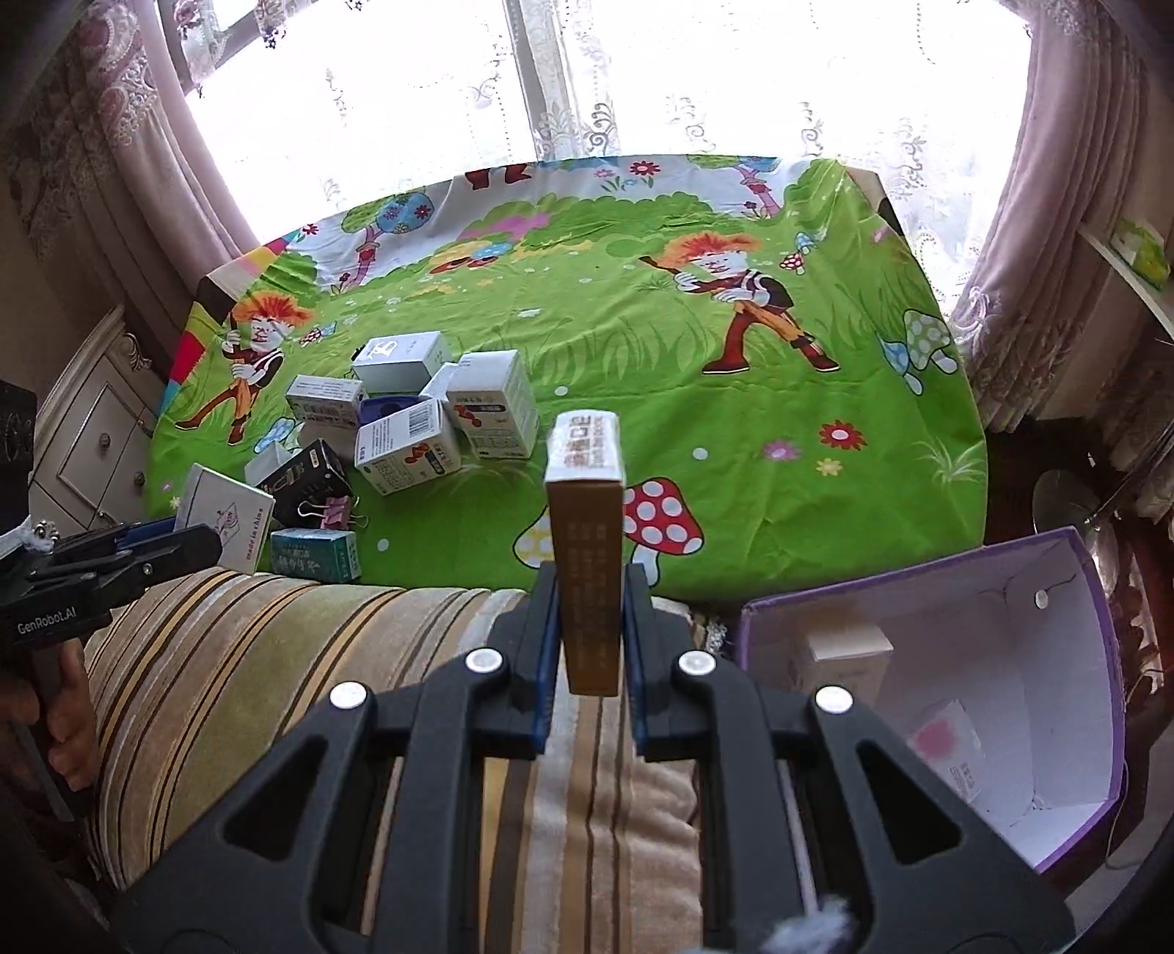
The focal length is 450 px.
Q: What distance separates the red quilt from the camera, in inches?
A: Can't see any red quilt
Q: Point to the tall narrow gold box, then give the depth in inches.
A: [588, 544], 4 inches
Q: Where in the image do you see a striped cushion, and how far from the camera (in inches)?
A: [294, 661], 6 inches
